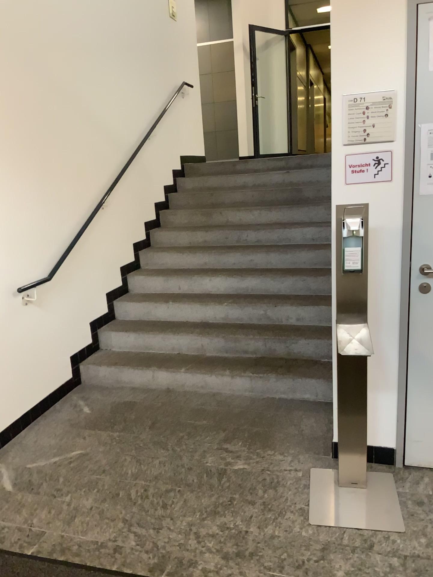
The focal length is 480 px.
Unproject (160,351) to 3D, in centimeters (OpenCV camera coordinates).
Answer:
(-43, 48, 367)

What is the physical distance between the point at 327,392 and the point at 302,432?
1.49 ft

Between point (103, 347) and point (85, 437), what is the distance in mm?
1012

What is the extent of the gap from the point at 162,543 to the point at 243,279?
7.92 ft

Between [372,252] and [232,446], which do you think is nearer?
[372,252]

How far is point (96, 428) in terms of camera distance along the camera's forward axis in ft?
9.81

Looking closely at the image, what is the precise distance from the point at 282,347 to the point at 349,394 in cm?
124

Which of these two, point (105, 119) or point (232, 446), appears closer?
point (232, 446)

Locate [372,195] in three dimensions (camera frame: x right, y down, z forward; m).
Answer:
(0.70, -0.42, 2.17)

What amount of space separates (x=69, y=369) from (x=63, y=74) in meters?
2.12

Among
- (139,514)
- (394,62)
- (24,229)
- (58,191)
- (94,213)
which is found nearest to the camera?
(394,62)

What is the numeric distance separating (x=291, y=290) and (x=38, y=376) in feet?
6.54

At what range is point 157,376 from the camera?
11.6ft

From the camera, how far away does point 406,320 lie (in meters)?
2.28

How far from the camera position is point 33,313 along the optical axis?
3.13m

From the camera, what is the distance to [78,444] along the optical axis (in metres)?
2.82

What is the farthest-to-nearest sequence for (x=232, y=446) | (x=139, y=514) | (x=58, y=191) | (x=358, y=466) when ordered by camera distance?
(x=58, y=191) → (x=232, y=446) → (x=358, y=466) → (x=139, y=514)

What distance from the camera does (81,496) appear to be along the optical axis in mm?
2376

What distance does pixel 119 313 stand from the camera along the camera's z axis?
4104 mm

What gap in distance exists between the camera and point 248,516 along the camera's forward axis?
216cm

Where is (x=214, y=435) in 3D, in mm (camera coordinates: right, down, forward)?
(-12, 861, 2840)

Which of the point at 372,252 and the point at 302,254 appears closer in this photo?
the point at 372,252

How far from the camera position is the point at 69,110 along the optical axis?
3.50m
